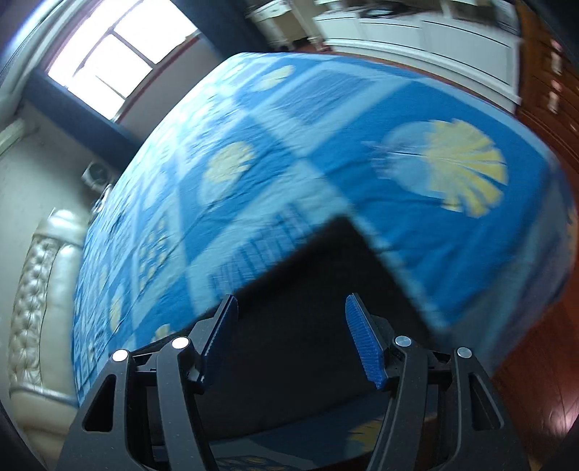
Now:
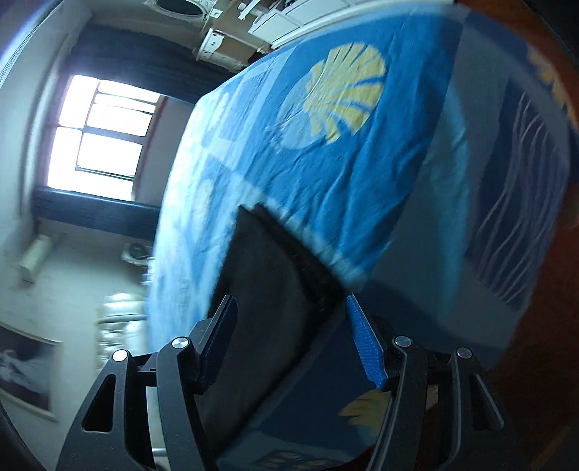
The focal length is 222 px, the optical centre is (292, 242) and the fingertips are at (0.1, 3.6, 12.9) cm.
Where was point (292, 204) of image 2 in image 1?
[396, 241]
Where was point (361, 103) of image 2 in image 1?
[483, 195]
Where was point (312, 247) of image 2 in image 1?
[407, 290]
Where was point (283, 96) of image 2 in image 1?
[393, 123]
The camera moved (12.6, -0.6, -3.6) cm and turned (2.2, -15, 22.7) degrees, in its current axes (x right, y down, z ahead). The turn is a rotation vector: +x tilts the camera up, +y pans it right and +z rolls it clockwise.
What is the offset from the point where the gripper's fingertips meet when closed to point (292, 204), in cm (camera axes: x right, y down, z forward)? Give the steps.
Same point in image 1: (396, 241)
Lens distortion: small
Corrected for the turn = (396, 241) rotated by (-2.2, 15, -22.7) degrees = (468, 190)
Shift in x = 468 - 292 = 176 px
Pixels from centre = 468 - 292 = 176 px
Depth = (focal length × move right - pixels from centre × move ahead) / shift = (222 × 12.6 - 176 × (-3.6)) / 176 = (2797.2 - (-633.6)) / 176 = 3430.8 / 176 = 19.5 cm
Right of the camera = (x - centre x) × depth / focal length = (292 - 292) × 19.5 / 222 = 0.0 cm
Down from the camera = (y - centre y) × depth / focal length = (204 - 242) × 19.5 / 222 = -3.3 cm
From the fingertips = (right, down, depth) - fingertips = (0.0, -3.3, 19.5) - (0.1, 3.6, 12.9) = (-0.1, -6.9, 6.6) cm
Would the fingertips close on that exact spot? no
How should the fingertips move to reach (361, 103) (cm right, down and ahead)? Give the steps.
Same point in image 1: (483, 195)
Lens distortion: too large to triangulate
Depth ≈ 13.9 cm
Right of the camera ≈ 5.2 cm
Down from the camera ≈ -10.6 cm
From the fingertips = (right, down, depth) - fingertips = (5.2, -10.6, 13.9) - (0.1, 3.6, 12.9) = (5.1, -14.2, 1.0) cm
Would the fingertips close on that exact spot? no
